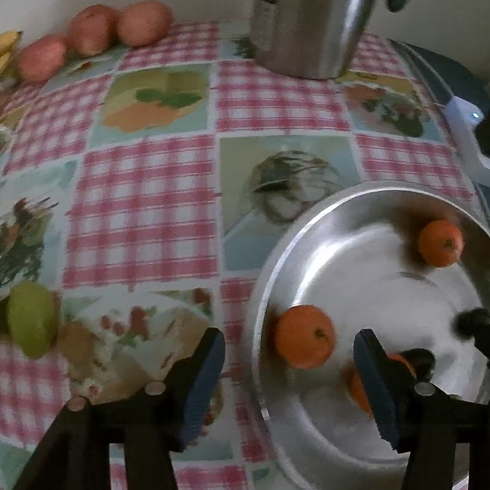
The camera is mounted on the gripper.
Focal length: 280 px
Trimming the image upward from its lower edge, which of the orange at (303, 332) or the steel kettle is the first to be trimmed off?
=> the orange
To move the steel bowl at (349, 258) off the picture by the shortest route, should it be slid left or right?
=> right
